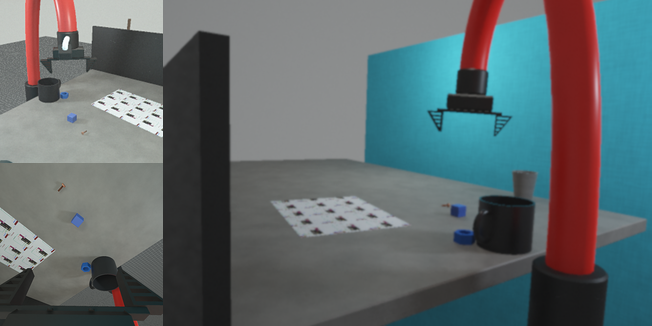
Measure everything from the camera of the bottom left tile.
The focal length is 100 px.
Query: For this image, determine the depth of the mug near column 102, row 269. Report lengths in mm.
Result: About 296 mm
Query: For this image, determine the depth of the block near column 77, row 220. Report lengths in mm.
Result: About 249 mm
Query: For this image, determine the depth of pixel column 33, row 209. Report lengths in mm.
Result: About 261 mm
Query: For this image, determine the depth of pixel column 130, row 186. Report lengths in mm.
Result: About 223 mm
